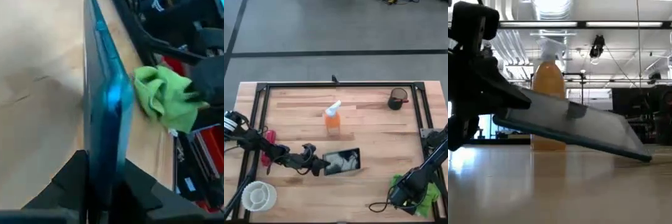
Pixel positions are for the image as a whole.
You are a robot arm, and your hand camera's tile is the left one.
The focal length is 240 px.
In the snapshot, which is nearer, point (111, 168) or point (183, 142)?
point (111, 168)

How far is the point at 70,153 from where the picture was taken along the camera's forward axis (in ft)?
0.676

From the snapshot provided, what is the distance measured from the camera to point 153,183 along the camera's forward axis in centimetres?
7.5

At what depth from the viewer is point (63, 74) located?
0.241 m

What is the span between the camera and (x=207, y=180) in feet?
2.213

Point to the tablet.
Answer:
(104,95)

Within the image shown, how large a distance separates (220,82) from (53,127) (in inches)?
10.85

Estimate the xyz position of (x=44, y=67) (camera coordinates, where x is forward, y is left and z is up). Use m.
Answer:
(0.215, 0.063, 0.041)

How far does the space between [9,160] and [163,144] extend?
0.378m

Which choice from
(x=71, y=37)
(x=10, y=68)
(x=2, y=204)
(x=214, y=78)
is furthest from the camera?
(x=214, y=78)

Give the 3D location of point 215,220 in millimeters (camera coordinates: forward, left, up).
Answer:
(37, -15, -16)

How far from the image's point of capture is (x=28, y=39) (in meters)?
0.206

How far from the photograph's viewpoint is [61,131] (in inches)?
8.09

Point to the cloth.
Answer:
(165, 95)

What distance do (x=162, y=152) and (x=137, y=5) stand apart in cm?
33.7

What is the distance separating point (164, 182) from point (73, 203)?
1.230 ft

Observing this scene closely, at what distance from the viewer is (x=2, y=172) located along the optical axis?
136 mm

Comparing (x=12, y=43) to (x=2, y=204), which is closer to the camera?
(x=2, y=204)

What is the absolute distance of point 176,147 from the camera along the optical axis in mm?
573
